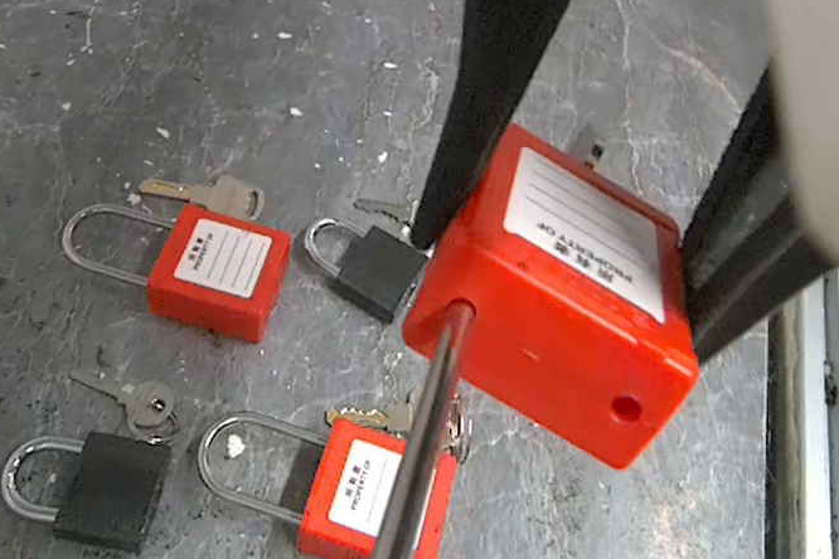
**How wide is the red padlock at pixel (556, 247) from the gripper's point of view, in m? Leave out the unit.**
0.038

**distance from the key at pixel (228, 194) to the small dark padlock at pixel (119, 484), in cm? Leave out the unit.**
12.6

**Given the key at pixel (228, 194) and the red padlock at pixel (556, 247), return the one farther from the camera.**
key

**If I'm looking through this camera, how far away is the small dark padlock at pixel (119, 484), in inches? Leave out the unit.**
10.9

